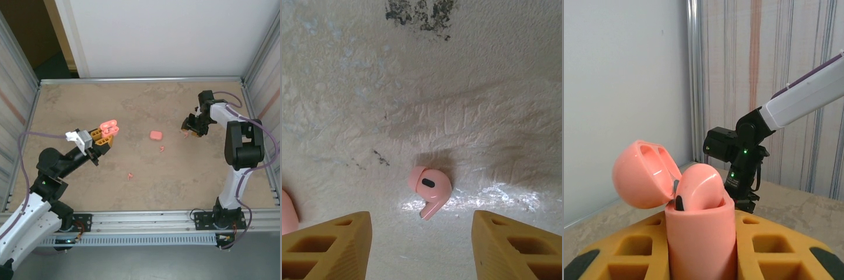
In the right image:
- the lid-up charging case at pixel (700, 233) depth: 59mm.
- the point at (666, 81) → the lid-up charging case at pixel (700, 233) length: 897mm.
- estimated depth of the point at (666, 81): 905mm.
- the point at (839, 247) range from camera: 504mm.
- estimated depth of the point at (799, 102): 394mm.
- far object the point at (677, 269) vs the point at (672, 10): The point at (672, 10).
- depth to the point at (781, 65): 749mm.
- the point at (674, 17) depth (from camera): 878mm.
